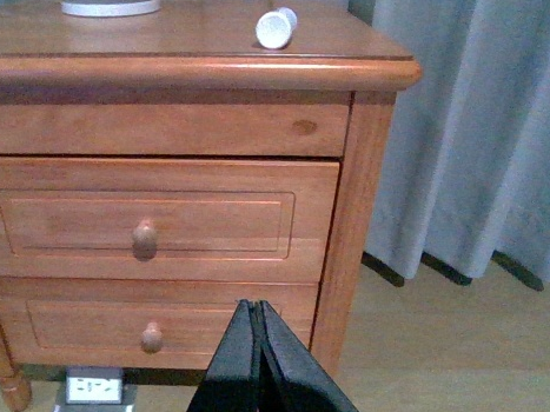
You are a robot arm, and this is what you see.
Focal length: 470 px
How far is the fingertip position from the nightstand @ (x=329, y=75)? (in cm) Digits only. Answer: 33.8
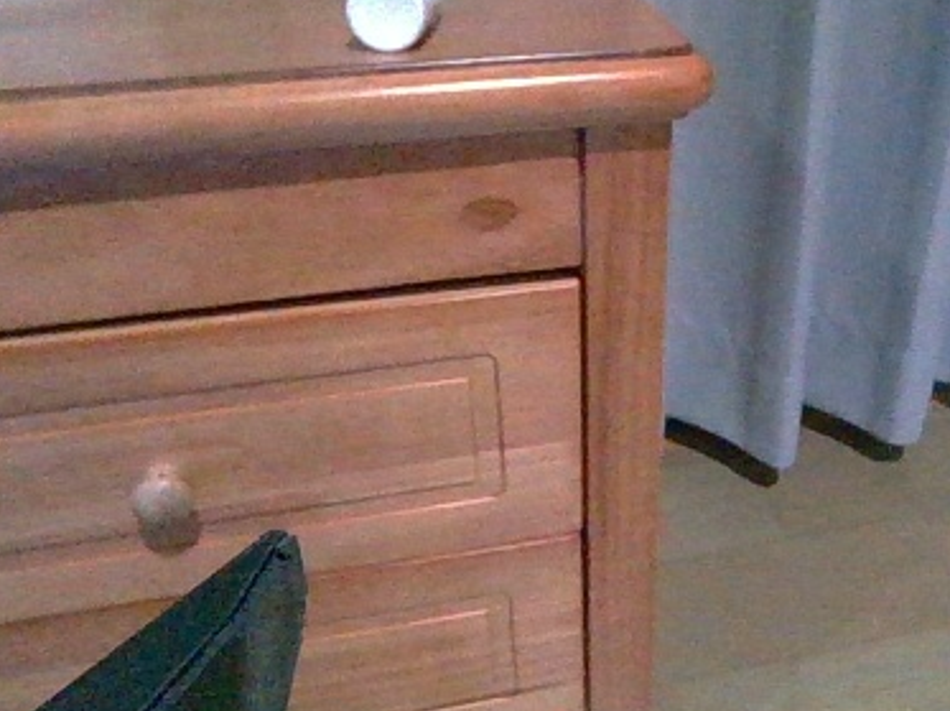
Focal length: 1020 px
How far is the fingertip position from the drawer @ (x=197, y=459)? (in cm) Digits only. Answer: 40.1
